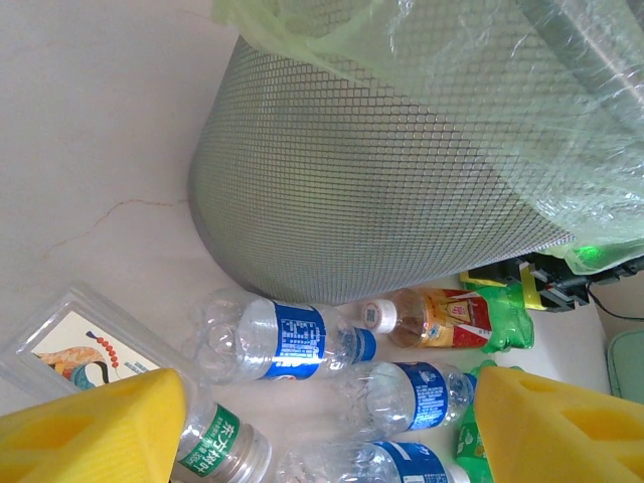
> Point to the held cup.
Not in view
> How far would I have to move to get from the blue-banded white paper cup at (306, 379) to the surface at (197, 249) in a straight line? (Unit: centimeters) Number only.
No blue-banded white paper cup in view
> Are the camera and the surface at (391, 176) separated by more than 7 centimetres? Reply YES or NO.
YES
